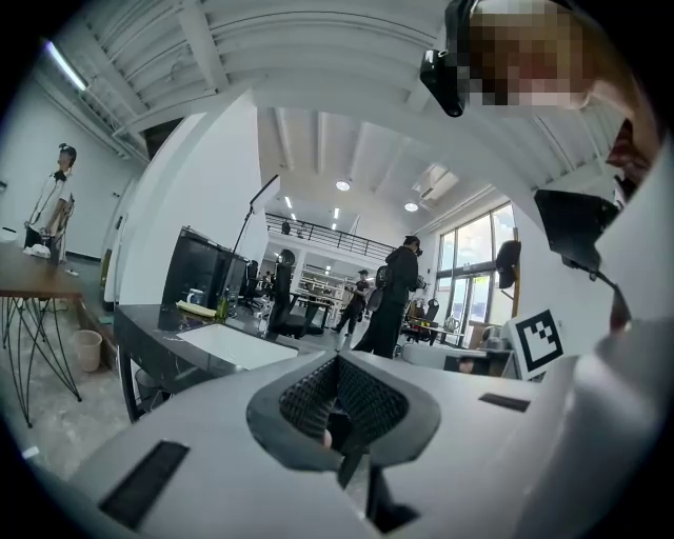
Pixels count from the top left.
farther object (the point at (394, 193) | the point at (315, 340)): the point at (394, 193)
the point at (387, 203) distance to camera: 7.1 meters
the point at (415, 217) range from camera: 6.8 meters
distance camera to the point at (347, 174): 6.4 meters
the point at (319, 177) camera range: 6.7 meters
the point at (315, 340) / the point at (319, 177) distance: 6.9 meters
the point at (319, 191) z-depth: 6.9 meters
